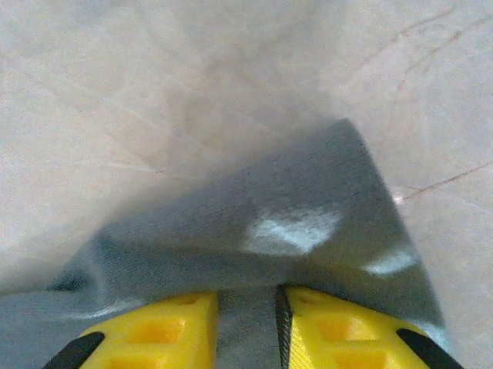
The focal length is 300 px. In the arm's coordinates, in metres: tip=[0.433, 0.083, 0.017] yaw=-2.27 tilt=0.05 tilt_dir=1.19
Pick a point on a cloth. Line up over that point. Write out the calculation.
Cloth: pixel (306, 217)
Spot straight below the gripper: (247, 299)
Offset right in the picture ≈ 0.014 m
Offset up in the picture ≈ 0.033 m
Picture right, in the arm's axes = (cos(yaw), sin(yaw)) = (cos(-2.27), sin(-2.27)) = (-0.644, -0.765)
Picture up, in the arm's axes = (-sin(yaw), cos(yaw)) = (0.765, -0.644)
Move = offset right × picture right + offset up × picture up = 0.014 × (-0.644, -0.765) + 0.033 × (0.765, -0.644) = (0.016, -0.032) m
Goal = tip + move = (0.433, 0.083) + (0.016, -0.032) = (0.449, 0.051) m
Length of the move = √(0.016² + (-0.032)²) = 0.036 m
Already lined up (within 0.02 m)? 0.036 ≥ 0.02, so no
